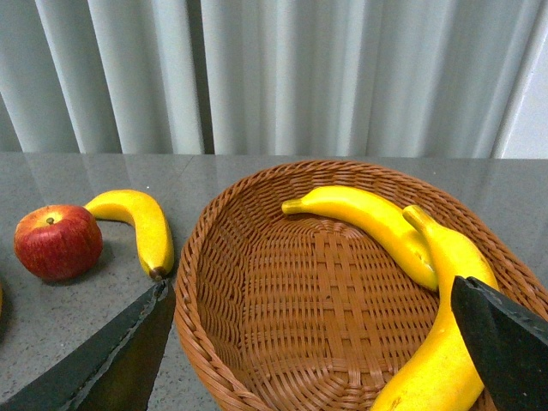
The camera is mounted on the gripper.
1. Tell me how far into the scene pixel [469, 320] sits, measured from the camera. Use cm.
9.1
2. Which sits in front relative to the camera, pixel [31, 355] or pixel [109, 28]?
pixel [31, 355]
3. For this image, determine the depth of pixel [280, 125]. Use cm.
60.9
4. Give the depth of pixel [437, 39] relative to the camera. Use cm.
53.7
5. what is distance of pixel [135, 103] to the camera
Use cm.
60.4
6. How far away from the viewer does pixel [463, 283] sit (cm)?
9.3
